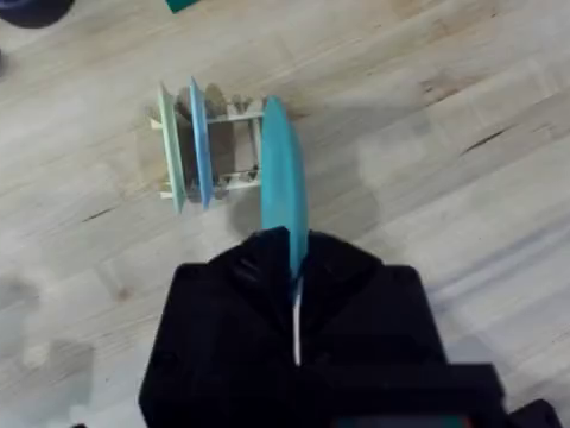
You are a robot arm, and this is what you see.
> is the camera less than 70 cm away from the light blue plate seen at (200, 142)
yep
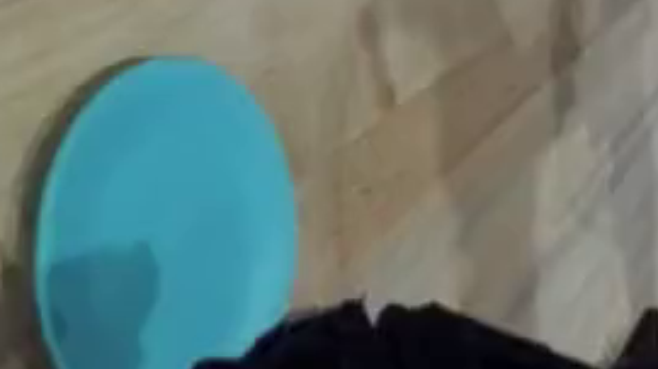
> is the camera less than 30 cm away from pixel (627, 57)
nope
